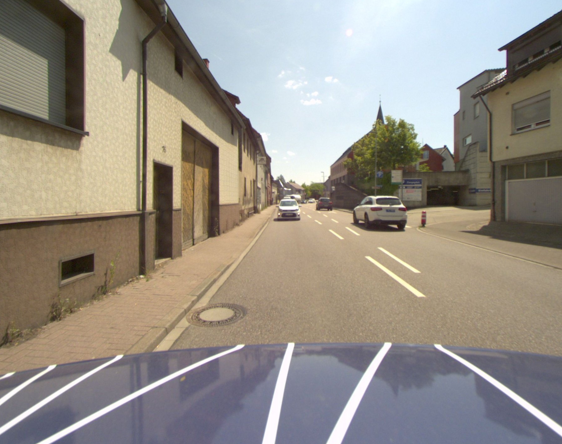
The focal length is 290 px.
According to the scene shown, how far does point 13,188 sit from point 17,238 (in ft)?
1.64

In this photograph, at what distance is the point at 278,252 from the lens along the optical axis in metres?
8.93

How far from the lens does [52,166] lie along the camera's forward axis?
3.40 metres

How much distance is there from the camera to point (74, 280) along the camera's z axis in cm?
400

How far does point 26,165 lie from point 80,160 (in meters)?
0.76

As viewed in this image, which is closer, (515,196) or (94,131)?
(94,131)

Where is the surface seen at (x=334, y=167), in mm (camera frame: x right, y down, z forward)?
(12532, -12807, 64828)

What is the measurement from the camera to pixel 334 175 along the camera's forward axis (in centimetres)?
6433

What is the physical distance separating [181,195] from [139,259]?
3259mm

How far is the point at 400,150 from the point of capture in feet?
97.0

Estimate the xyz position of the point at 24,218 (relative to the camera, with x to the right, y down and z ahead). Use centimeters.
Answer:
(-267, -5, 309)

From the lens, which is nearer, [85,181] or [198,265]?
[85,181]

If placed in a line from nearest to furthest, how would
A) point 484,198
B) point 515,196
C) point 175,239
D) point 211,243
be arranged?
point 175,239 < point 211,243 < point 515,196 < point 484,198

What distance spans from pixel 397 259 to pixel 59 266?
740 centimetres

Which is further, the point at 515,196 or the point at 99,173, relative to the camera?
the point at 515,196

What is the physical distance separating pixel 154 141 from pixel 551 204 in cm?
1561

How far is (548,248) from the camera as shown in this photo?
906 centimetres

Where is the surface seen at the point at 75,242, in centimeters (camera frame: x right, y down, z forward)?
(-259, 25, 375)

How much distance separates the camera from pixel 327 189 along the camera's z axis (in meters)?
77.1

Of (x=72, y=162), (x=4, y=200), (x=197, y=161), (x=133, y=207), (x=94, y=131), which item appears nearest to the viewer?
(x=4, y=200)

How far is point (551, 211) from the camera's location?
11969 millimetres

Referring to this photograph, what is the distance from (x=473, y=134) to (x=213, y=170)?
105 ft

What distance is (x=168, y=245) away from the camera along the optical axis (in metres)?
6.63
